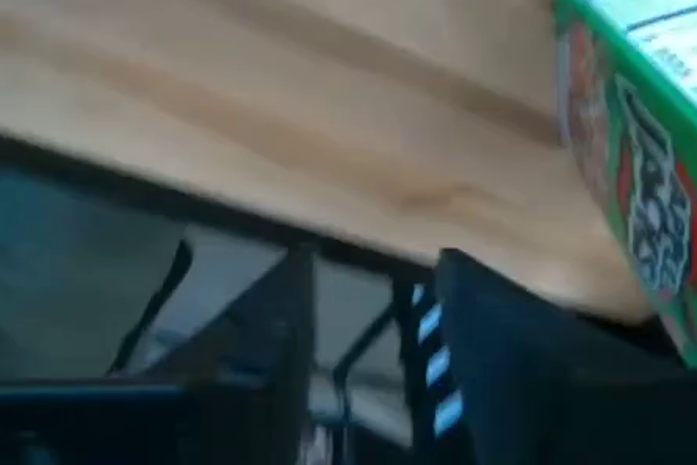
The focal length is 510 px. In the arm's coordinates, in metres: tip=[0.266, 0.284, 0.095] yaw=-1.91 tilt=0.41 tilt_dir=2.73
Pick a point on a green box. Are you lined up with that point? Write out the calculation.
Green box: at (672, 136)
Where the gripper would land: (375, 38)
Error right in the picture ≈ 0.065 m
Error up in the picture ≈ 0.017 m, after correcting for the viewing angle (in raw pixels, the point is below the landing spot)
Picture right, in the arm's axes = (cos(yaw), sin(yaw)) = (cos(-1.91), sin(-1.91)) = (-0.333, -0.943)
Picture up, in the arm's axes = (-sin(yaw), cos(yaw)) = (0.943, -0.333)
Move = error right × picture right + error up × picture up = 0.065 × (-0.333, -0.943) + 0.017 × (0.943, -0.333) = (-0.006, -0.067) m
Goal = tip + move = (0.266, 0.284) + (-0.006, -0.067) = (0.260, 0.217) m
Length of the move = √((-0.006)² + (-0.067)²) = 0.067 m
Lined up (within 0.02 m)? 0.067 ≥ 0.02, so no
